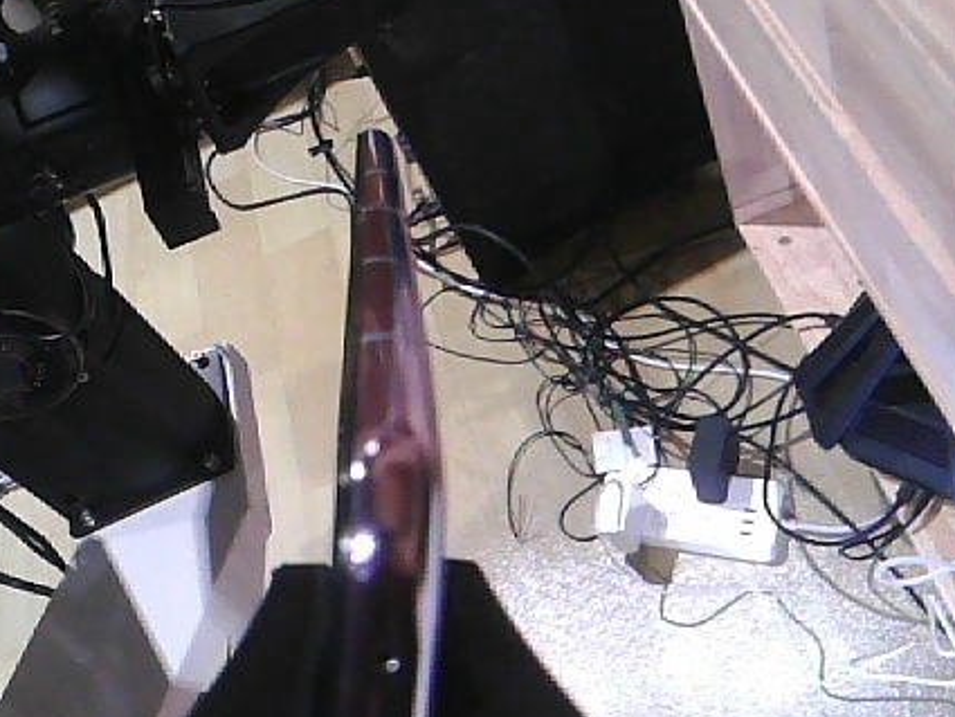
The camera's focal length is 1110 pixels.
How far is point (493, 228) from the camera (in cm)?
149.2
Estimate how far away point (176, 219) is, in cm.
41.5
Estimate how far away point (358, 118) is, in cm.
197.3
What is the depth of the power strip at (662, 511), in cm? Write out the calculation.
Physical size ≈ 19.2 cm
Edge pixels: (596, 507), (771, 519)
Size in the image = sqrt((771 - 596)^2 + (519 - 507)^2) = 175 px
Depth = focal length * physical size / size in the image = 1110 * 19.2 / 175 = 121.8 cm
